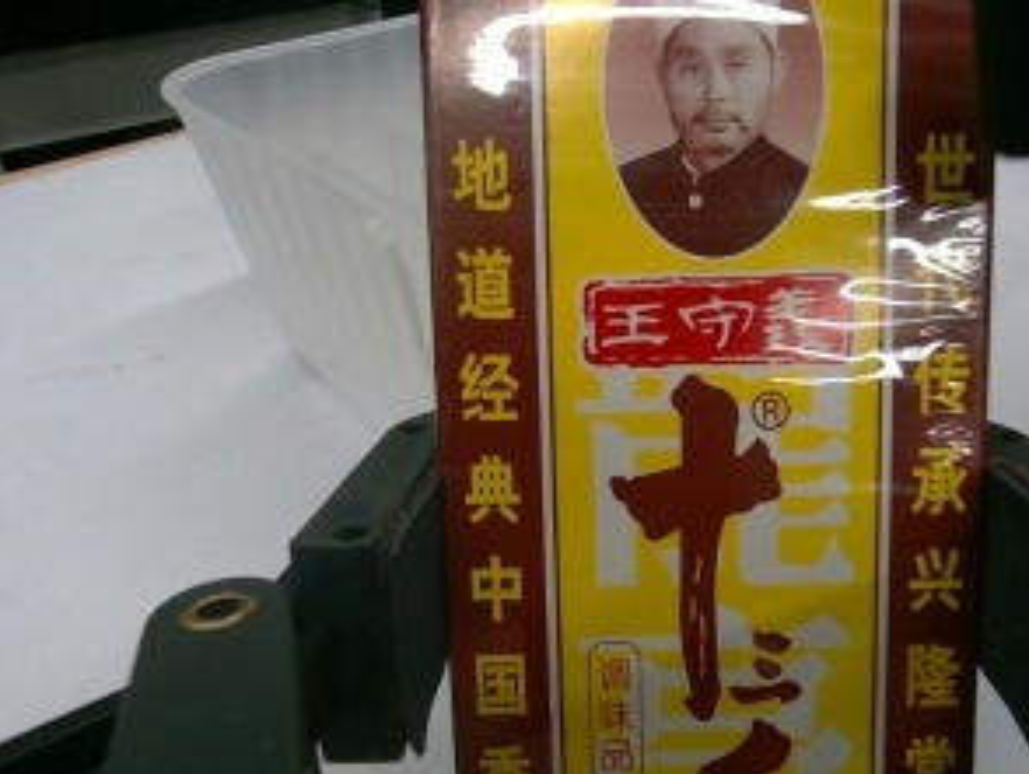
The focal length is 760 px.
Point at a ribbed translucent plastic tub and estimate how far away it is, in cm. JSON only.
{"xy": [299, 110], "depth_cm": 24.1}
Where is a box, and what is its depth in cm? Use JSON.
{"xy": [712, 299], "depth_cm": 7.2}
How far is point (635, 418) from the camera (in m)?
0.074
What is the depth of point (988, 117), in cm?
6.9
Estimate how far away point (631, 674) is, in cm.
7.7
